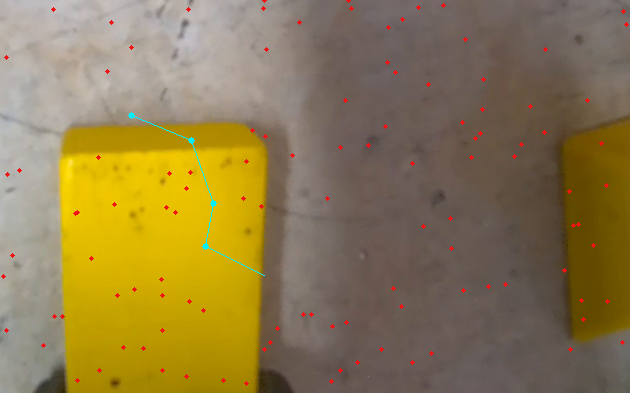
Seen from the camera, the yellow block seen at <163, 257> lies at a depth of 0.078 m.
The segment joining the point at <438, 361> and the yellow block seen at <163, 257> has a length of 0.066 m.
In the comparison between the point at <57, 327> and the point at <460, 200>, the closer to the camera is the point at <57, 327>.
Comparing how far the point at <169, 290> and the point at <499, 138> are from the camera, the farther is the point at <499, 138>.
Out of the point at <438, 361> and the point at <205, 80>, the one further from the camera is the point at <438, 361>.
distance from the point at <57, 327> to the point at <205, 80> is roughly 0.047 m
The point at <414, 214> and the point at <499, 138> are 0.020 m apart.
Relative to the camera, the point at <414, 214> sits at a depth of 0.110 m.
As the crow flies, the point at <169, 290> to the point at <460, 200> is 0.058 m.
